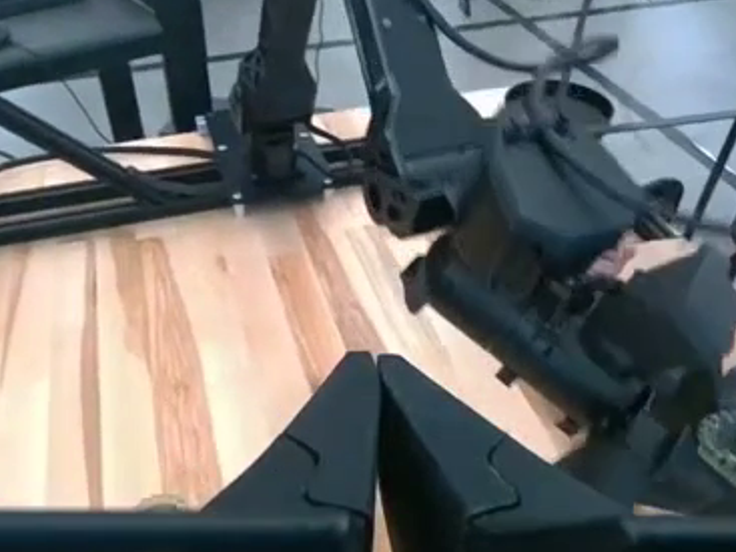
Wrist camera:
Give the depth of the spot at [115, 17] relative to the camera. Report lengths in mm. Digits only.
1024

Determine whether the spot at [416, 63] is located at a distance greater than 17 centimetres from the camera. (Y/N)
Y

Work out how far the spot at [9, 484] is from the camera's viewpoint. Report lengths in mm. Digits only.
485

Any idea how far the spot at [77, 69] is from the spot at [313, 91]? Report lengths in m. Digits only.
0.492

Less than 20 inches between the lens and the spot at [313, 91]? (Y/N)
N

